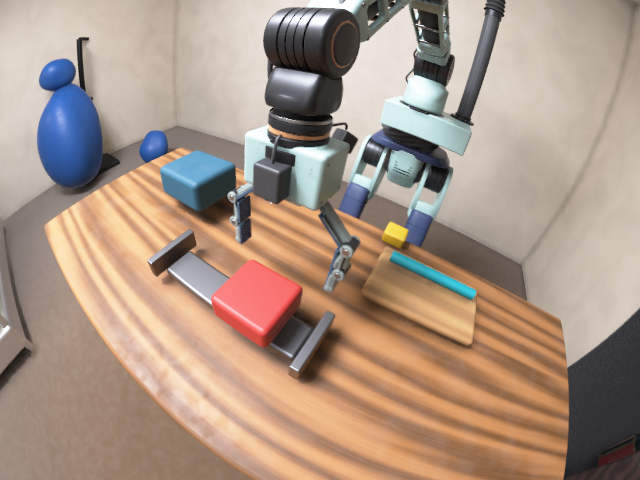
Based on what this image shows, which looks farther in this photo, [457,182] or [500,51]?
[457,182]

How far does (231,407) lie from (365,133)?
2.134m

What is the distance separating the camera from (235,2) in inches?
67.42

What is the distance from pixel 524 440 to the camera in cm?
23.9

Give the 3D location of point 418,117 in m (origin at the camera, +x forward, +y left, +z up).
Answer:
(0.650, -0.283, 0.352)

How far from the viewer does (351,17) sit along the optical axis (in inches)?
6.16

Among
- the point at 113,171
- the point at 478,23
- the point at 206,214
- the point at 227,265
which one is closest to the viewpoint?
the point at 227,265

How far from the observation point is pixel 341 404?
0.296 meters

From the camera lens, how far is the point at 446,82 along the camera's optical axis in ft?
1.899

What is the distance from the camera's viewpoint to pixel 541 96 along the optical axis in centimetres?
114.3

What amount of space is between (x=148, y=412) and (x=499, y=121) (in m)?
2.668

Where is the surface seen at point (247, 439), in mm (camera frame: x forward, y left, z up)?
(242, 89, -244)

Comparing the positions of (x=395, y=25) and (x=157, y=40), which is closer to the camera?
(x=395, y=25)

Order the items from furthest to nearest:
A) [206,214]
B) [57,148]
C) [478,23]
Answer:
[57,148] → [478,23] → [206,214]

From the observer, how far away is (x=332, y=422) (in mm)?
275

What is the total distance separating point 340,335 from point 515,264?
2.303 meters

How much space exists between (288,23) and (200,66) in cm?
319.4

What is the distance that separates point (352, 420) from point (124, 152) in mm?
3403

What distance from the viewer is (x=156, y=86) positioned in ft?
7.981

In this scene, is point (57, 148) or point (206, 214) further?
point (57, 148)

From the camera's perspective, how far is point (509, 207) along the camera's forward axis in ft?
5.635

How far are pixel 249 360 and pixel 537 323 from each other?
24.21 inches

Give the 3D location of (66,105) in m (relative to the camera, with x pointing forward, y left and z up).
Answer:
(1.141, 2.025, 1.075)
